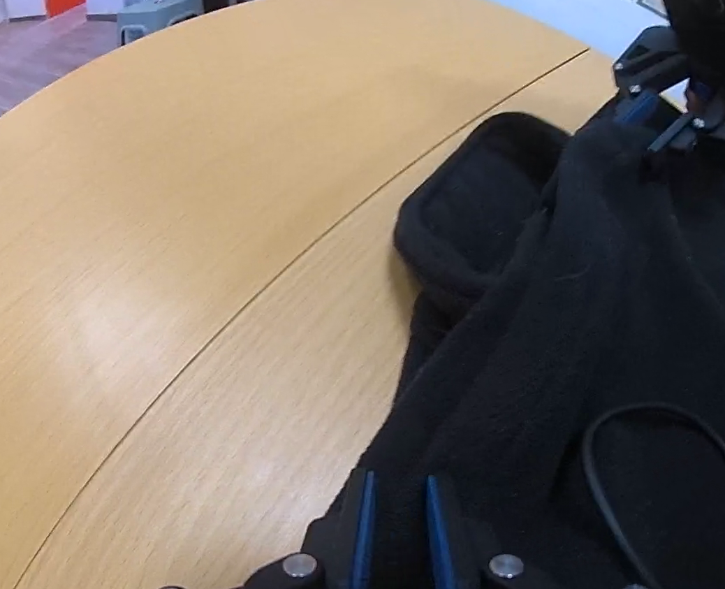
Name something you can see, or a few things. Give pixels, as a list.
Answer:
- black fleece garment (658, 348)

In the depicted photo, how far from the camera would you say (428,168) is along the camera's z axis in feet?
0.902

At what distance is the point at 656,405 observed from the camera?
0.147m

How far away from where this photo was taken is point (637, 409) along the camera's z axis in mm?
147

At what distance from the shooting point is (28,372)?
0.529 feet

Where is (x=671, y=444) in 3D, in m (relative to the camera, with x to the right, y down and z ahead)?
(0.128, 0.057, 0.139)

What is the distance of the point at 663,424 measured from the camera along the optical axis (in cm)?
14.3

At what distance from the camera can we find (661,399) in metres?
0.149

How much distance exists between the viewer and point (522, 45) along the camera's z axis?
0.501 metres

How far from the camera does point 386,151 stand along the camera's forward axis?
0.282 meters
